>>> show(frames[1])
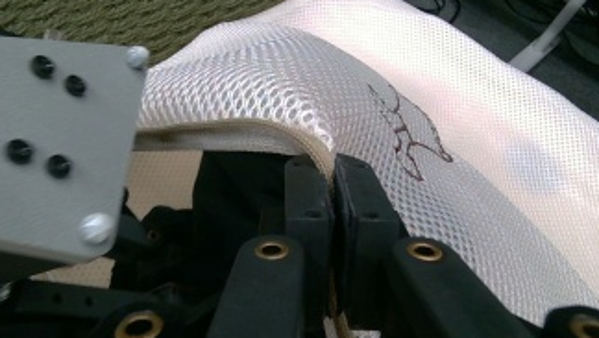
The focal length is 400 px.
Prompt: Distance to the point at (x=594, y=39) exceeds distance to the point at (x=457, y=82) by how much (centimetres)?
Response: About 116.0 centimeters

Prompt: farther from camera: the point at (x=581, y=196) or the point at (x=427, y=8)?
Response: The point at (x=427, y=8)

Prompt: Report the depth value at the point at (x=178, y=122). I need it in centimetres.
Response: About 13.6 centimeters

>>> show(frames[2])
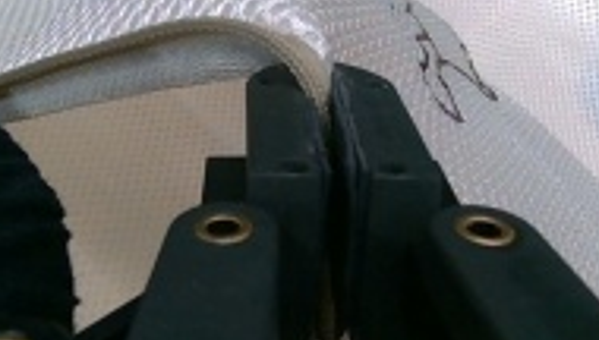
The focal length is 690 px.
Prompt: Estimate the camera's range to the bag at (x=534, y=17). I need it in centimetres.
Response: About 34.5 centimeters

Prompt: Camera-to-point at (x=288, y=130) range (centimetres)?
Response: About 9.1 centimeters

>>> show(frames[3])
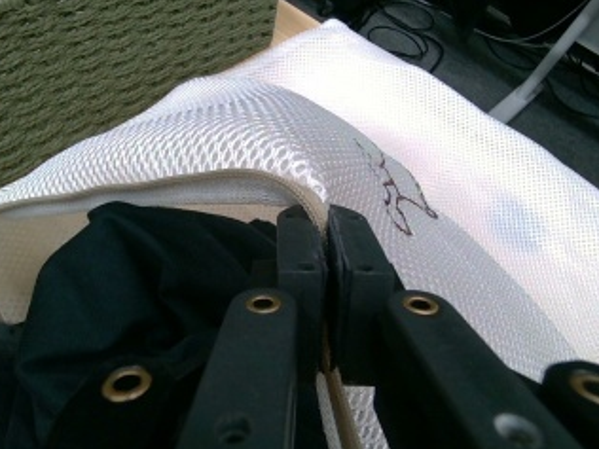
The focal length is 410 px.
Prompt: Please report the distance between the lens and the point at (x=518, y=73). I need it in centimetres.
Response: About 157.1 centimeters

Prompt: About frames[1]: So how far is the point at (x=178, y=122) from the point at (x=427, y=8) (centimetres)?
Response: About 158.2 centimeters

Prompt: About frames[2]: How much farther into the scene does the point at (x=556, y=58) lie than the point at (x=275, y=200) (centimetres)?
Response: About 25.4 centimeters

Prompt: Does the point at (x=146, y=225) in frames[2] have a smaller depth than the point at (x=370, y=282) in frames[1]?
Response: No

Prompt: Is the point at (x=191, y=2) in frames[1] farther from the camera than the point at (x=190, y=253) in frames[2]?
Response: Yes

